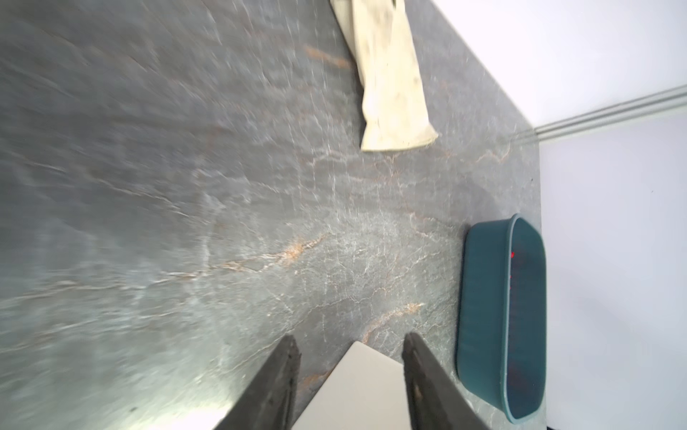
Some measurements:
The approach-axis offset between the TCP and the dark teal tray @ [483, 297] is 17.2 centimeters.
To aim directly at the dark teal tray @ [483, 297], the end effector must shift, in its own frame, down.
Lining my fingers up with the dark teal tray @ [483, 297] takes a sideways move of 17.8 centimeters right.
